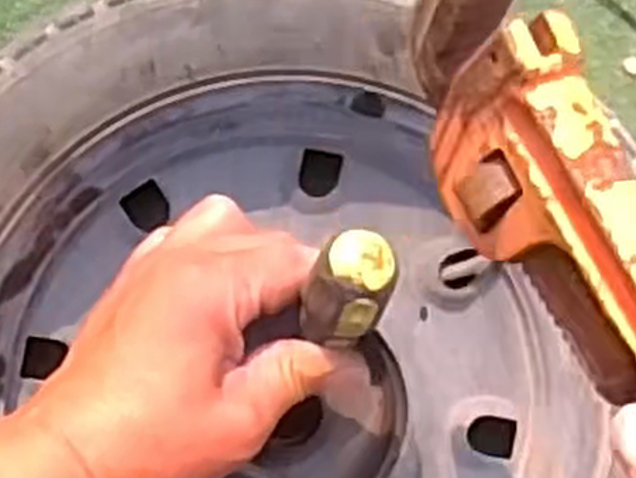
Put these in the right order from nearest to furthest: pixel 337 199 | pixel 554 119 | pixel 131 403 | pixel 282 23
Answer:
pixel 554 119 < pixel 131 403 < pixel 282 23 < pixel 337 199

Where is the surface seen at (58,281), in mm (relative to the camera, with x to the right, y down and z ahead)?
(-131, 21, 530)

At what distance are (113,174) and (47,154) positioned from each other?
4.1 centimetres

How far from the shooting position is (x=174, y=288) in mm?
404

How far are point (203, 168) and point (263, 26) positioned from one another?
8.7 cm

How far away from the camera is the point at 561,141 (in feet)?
1.038

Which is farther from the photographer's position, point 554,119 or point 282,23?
point 282,23

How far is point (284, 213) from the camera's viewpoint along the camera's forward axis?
0.564 meters

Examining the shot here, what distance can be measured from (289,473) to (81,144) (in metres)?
0.206

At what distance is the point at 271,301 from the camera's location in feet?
1.359

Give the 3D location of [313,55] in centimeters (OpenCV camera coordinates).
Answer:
(-0.2, -8.7, 50.6)

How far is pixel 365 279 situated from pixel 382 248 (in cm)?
1.3

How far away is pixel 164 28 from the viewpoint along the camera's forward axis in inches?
19.17

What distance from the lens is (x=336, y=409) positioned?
568 millimetres

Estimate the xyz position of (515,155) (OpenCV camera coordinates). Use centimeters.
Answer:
(6.1, -2.6, 33.7)

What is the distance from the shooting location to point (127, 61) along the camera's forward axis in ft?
1.574

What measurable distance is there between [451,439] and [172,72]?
9.89 inches

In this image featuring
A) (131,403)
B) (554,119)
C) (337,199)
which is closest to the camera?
(554,119)

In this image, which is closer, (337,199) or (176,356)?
(176,356)

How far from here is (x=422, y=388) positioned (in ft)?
1.917

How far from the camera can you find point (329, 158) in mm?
558

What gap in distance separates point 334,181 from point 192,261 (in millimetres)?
167

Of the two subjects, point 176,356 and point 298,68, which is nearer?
point 176,356
